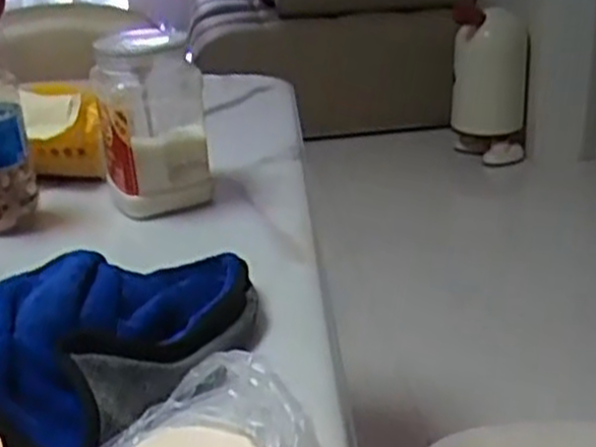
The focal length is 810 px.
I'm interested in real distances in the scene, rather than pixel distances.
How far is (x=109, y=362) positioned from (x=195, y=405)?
0.066 metres

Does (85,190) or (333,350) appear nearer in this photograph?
(333,350)

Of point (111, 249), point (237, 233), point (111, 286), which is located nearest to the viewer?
point (111, 286)

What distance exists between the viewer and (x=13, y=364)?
478 mm

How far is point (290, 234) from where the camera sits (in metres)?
0.705

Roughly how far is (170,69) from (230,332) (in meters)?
0.282

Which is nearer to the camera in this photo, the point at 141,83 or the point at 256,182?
the point at 141,83

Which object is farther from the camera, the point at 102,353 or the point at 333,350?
the point at 333,350

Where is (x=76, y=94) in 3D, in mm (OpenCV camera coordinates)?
(-215, -125, 783)

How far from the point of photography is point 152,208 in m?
0.730

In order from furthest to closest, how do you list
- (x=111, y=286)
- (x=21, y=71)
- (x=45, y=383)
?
1. (x=21, y=71)
2. (x=111, y=286)
3. (x=45, y=383)

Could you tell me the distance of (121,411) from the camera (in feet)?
1.506

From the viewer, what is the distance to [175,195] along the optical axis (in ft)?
2.450

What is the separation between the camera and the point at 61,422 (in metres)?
0.459

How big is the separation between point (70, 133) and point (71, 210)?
0.247 ft

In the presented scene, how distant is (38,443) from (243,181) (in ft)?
1.274

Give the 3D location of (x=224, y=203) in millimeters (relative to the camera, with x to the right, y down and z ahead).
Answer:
(-69, -18, 752)

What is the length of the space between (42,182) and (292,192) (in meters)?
0.261

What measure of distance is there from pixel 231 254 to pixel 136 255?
5.09 inches

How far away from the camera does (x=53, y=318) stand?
0.504 m

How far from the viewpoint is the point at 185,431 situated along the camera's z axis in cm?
44.2

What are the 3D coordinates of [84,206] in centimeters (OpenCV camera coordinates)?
(-20.5, -1.6, 77.2)

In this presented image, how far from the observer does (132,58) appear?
0.681 m
